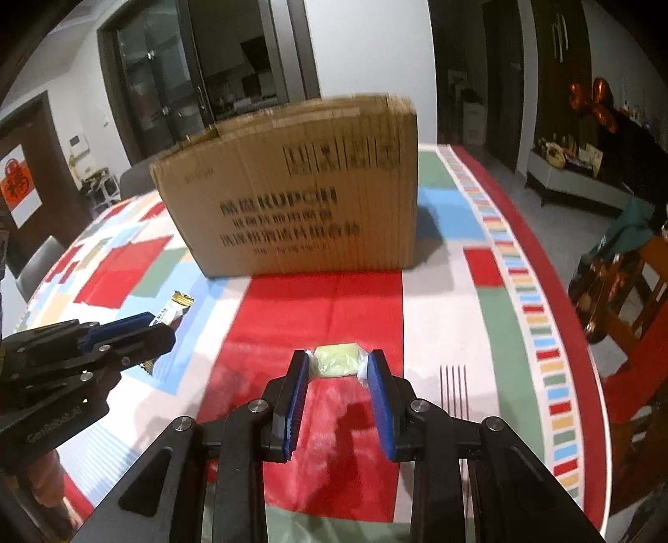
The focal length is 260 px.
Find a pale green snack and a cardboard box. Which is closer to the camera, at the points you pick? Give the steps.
Pale green snack: pixel (335, 361), depth ≈ 11.9 cm
Cardboard box: pixel (312, 185), depth ≈ 18.2 cm
Compare the depths: 11.9 < 18.2
Closer: pale green snack
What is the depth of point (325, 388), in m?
0.175
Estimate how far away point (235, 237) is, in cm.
22.6
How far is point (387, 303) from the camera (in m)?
0.222
